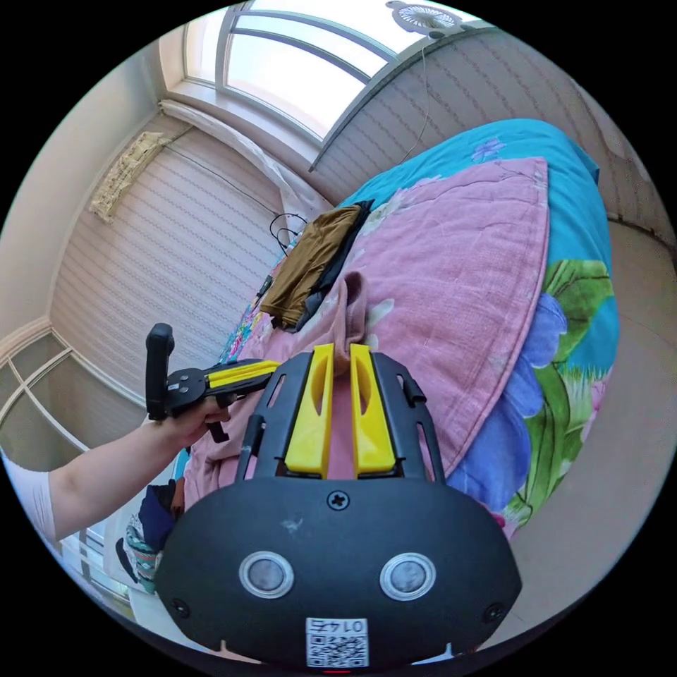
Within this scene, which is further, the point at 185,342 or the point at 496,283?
the point at 185,342

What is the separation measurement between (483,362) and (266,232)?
233.7 centimetres

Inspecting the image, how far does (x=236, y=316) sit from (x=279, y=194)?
1.45m

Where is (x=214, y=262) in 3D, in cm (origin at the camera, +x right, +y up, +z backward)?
(-131.2, 87.4, -174.1)

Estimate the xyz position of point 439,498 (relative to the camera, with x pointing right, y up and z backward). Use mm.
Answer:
(28, -43, -42)

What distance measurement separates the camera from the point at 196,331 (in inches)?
73.02

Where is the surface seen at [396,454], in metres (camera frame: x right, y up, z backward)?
(0.020, -0.037, -0.061)

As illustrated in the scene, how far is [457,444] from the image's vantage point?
10.5 cm

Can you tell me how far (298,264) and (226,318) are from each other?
180.5cm

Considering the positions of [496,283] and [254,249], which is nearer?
[496,283]

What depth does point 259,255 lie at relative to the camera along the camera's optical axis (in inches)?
75.80

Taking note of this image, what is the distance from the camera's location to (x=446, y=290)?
15.5 centimetres

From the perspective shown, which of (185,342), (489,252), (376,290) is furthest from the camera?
(185,342)

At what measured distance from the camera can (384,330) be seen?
0.20 m

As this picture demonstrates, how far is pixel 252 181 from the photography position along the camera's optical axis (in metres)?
1.59

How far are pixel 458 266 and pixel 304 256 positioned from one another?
50.3 centimetres

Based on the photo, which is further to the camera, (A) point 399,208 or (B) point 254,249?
(B) point 254,249

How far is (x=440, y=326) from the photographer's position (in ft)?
0.48

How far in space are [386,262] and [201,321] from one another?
2235 mm

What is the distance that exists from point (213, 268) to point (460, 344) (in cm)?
230.5

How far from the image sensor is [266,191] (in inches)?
66.72

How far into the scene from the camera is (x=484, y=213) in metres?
0.15

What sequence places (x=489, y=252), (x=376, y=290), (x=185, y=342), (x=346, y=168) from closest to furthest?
1. (x=489, y=252)
2. (x=376, y=290)
3. (x=346, y=168)
4. (x=185, y=342)
